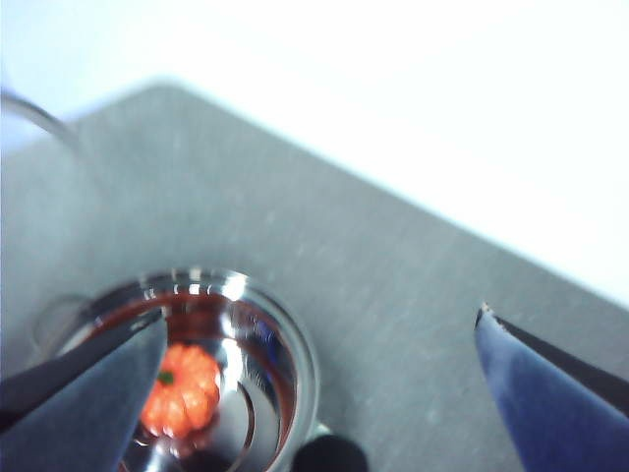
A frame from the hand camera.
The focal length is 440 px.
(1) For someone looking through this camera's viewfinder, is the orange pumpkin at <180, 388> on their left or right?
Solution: Left
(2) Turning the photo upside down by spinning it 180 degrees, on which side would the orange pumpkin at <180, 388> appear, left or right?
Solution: Right
